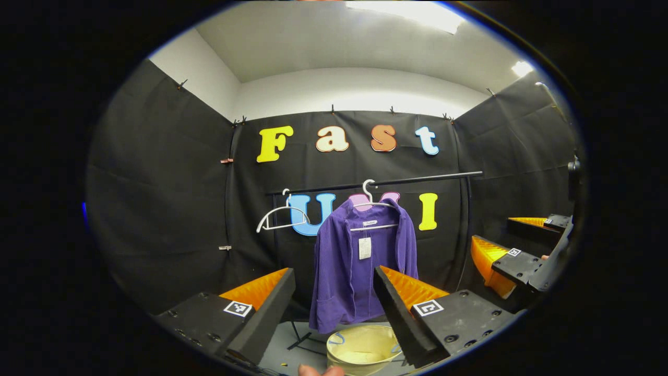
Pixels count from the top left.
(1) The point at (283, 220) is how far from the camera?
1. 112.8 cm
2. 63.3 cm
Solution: 1
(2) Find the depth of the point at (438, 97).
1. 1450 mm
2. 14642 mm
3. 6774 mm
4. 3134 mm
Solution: 1
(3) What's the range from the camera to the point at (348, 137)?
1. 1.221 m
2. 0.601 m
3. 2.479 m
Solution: 1
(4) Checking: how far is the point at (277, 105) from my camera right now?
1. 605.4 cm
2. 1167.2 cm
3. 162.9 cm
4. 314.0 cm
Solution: 3
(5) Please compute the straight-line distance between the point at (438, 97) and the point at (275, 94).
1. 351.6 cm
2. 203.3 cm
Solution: 2
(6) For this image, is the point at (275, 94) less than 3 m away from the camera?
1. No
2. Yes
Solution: 2
